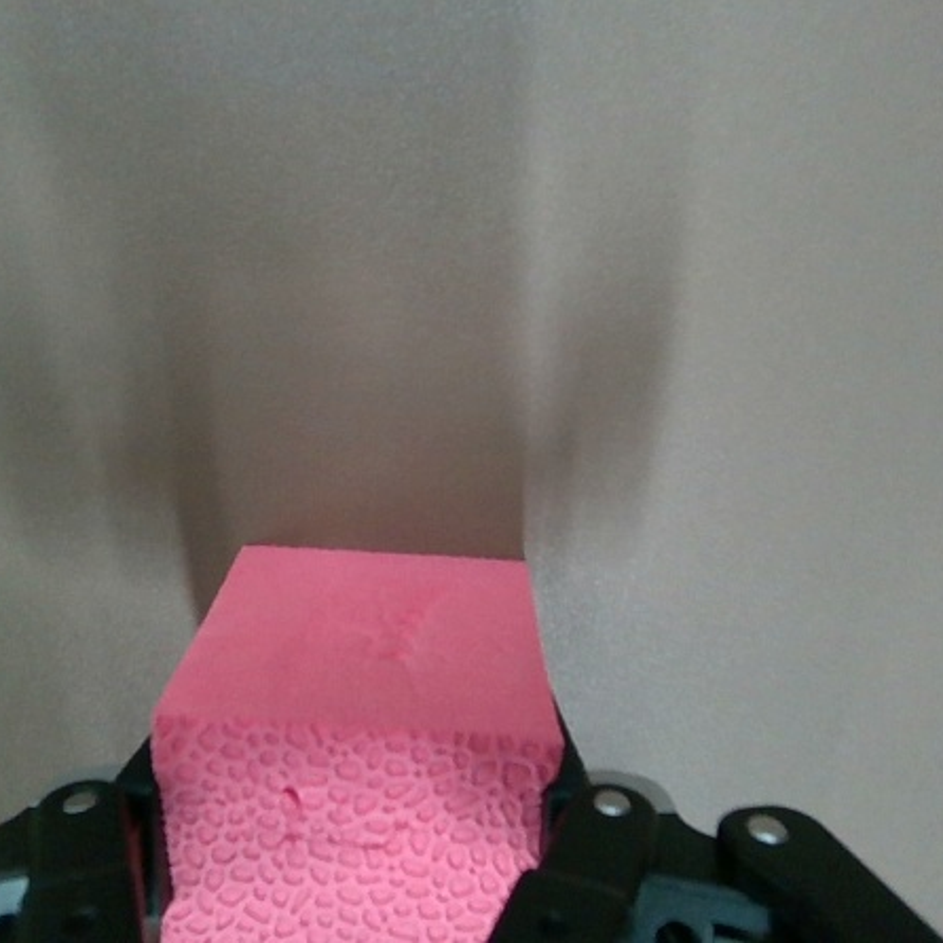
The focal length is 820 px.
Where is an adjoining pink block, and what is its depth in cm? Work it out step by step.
Location: (358, 741)
Opposite edges: (153, 745), (561, 745)
Size in pixels = 561 − 153 = 408 px
Actual size ≈ 5.8 cm
Depth = focal length × actual size / size in pixels = 820 × 5.8 / 408 = 11.7 cm
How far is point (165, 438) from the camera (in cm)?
16.3
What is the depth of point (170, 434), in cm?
16.2
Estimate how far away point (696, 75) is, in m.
0.143
